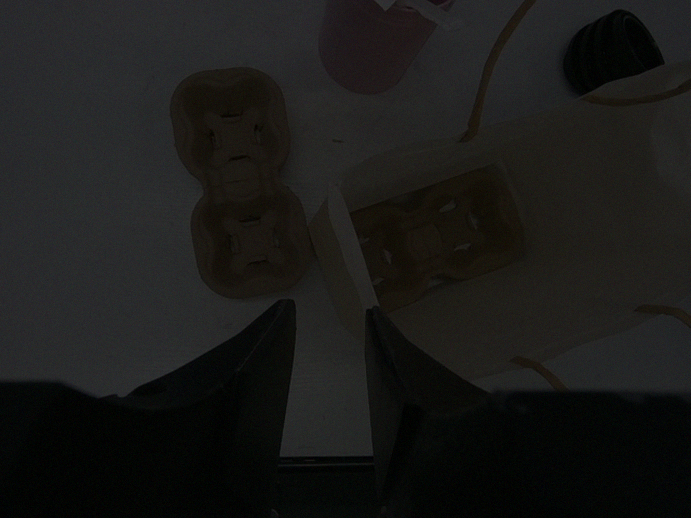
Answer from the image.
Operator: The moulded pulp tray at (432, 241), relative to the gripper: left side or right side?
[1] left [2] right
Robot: [2] right
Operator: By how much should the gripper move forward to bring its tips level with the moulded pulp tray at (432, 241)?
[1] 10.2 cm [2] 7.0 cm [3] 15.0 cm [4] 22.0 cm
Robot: [4] 22.0 cm
